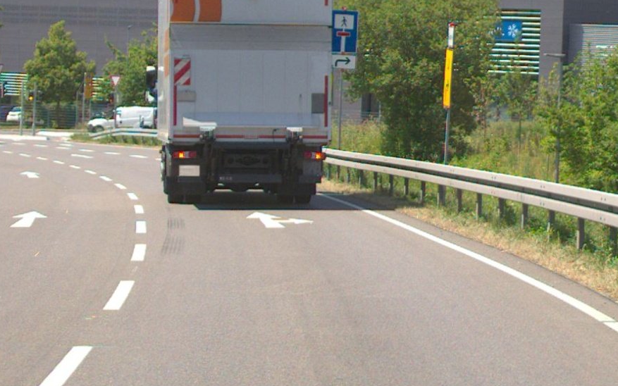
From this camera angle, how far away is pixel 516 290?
66.9 ft

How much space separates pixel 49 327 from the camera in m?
17.1

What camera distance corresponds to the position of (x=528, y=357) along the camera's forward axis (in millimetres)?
15172

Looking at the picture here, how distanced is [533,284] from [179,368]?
737cm

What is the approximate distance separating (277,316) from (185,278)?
13.3 feet

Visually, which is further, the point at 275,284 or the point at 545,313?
the point at 275,284

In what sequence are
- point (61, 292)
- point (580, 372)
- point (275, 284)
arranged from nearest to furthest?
1. point (580, 372)
2. point (61, 292)
3. point (275, 284)

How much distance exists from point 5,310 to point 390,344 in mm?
3629

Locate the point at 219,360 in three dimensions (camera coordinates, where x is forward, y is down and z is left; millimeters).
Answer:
(14901, 1020, 547)

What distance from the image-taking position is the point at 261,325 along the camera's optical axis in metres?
17.2

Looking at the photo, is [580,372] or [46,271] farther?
[46,271]

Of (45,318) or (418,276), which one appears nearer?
(45,318)

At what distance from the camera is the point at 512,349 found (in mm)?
15603

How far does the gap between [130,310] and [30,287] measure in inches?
98.6

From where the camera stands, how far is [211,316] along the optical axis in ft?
58.6

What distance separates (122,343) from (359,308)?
323 centimetres

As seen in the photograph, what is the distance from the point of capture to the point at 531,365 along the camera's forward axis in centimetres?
1460

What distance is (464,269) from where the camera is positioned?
76.7ft

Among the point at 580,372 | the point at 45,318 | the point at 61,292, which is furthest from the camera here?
the point at 61,292

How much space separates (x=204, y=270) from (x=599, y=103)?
5127 cm

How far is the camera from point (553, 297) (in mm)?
19976

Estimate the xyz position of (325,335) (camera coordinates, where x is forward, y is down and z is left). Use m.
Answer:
(16.46, 0.97, -0.11)

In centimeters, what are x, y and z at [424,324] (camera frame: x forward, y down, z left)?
(1736, 94, -83)
